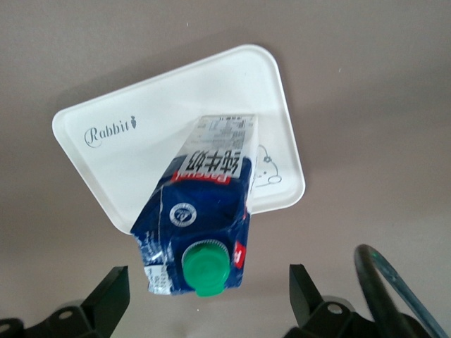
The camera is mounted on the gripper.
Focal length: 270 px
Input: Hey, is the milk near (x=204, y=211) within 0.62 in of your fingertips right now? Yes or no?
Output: No
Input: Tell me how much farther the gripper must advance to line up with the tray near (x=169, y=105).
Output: That'd be 18.4 cm.
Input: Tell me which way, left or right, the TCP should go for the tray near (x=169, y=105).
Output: Left!
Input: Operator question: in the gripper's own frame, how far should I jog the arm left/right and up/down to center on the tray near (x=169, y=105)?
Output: It's 5.8 cm left and 11.8 cm up in the gripper's frame.
